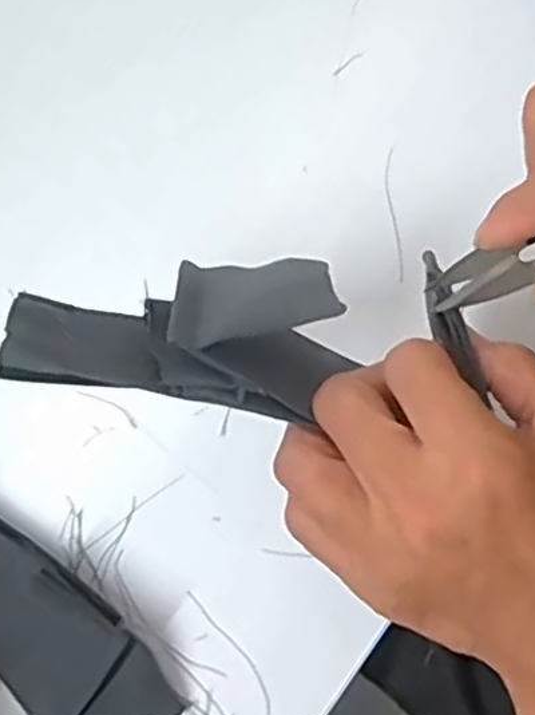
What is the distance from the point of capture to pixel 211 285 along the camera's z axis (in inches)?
10.25

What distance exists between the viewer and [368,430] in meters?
0.240

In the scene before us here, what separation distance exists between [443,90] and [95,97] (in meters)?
0.176

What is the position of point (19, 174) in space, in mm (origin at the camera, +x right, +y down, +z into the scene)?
(-123, -92, 398)

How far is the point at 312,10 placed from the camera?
1.234ft

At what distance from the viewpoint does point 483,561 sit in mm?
227

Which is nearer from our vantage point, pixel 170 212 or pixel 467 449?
pixel 467 449

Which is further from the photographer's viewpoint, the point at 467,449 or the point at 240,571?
the point at 240,571

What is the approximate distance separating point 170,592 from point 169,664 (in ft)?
0.095

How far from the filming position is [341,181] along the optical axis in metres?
0.370

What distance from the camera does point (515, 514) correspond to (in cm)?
22.1

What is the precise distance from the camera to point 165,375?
24.2 cm

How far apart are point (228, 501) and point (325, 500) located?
0.133 metres

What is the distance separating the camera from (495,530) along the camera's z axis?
223mm

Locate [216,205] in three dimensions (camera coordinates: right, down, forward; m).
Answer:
(-0.025, -0.074, 0.383)

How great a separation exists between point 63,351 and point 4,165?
0.191 metres

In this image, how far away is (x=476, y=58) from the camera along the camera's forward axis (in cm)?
36.1

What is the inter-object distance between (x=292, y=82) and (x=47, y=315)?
0.186m

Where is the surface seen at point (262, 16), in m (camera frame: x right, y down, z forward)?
(-0.003, -0.171, 0.379)

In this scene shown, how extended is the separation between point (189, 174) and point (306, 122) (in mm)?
63
